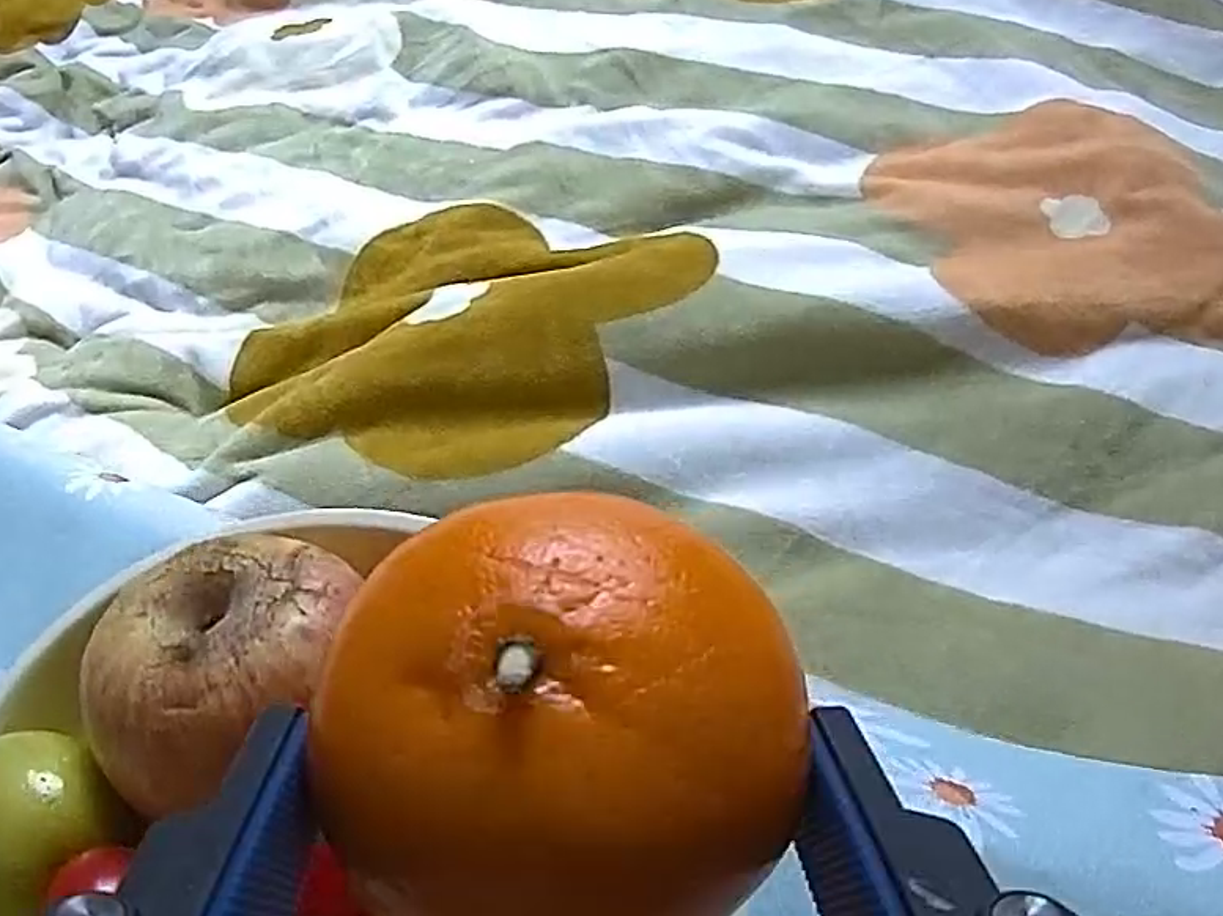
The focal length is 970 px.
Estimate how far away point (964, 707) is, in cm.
39.8
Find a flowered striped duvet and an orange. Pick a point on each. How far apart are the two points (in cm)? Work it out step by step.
Flowered striped duvet: at (1039, 287), depth ≈ 51.1 cm
Orange: at (559, 720), depth ≈ 9.2 cm
Gap in the image plane ≈ 32.1 cm
Depth gap = 51.1 - 9.2 = 41.9 cm
Total distance = sqrt(gap in the image plane^2 + depth gap^2) = sqrt(32.1^2 + 41.9^2) = 52.8 cm
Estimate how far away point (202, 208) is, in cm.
72.5
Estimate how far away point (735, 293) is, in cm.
52.4
